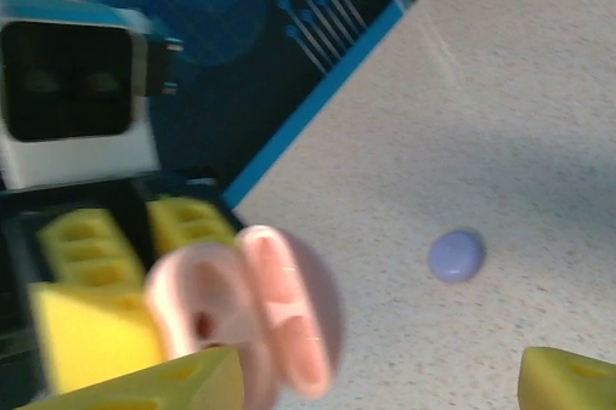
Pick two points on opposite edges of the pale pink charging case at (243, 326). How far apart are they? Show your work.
Real span ≈ 4.5 cm
Opposite edges: (167, 356), (336, 290)
Span in the image = √((336 − 167)² + (356 − 290)²) = 181 px
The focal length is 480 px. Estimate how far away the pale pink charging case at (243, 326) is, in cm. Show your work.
Distance = focal length × real span ÷ span in the image = 480 × 4.5 ÷ 181 = 11.9 cm
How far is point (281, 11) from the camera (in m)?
0.734
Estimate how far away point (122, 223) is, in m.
0.178
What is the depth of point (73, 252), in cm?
13.6
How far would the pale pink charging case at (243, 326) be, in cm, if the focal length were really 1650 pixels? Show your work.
Distance = focal length × real span ÷ span in the image = 1650 × 4.5 ÷ 181 = 41.0 cm
